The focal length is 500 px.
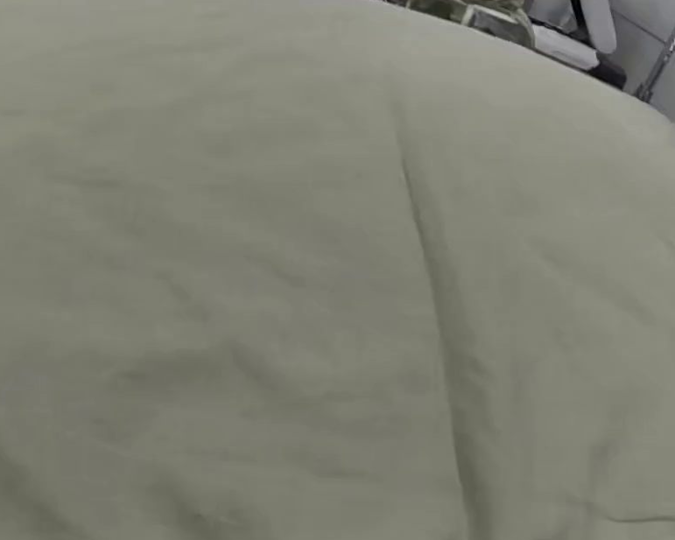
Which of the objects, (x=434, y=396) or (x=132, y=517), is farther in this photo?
(x=434, y=396)

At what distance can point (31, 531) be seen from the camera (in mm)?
87

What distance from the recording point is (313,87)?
12.70 inches

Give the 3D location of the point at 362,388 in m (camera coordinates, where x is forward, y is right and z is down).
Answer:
(0.142, 0.008, 0.034)

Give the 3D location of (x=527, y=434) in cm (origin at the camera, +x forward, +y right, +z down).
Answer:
(14.4, 6.1, 5.0)

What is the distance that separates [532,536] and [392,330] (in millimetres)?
79

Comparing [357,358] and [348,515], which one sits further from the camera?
[357,358]

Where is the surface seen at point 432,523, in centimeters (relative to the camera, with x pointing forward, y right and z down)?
(11.3, 2.5, 6.3)

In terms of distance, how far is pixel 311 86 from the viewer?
0.324m

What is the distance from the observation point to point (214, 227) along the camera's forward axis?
184 mm

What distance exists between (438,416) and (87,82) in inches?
10.98

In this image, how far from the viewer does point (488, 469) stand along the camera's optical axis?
0.130 m

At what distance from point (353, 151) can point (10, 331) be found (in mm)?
185

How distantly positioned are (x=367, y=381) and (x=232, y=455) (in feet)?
0.156

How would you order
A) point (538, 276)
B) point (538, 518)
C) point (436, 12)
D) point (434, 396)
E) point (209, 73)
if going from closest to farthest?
point (538, 518) → point (434, 396) → point (538, 276) → point (209, 73) → point (436, 12)

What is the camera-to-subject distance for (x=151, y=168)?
0.208m

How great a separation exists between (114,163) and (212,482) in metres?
0.157

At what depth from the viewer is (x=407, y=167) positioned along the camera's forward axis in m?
0.261

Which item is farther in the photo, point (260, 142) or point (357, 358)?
point (260, 142)

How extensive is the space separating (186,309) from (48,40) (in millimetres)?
333

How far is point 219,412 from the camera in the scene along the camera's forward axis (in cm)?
12.4

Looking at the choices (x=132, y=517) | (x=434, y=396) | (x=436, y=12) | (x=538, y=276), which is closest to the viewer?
(x=132, y=517)

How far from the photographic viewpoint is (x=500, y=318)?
18.4 cm
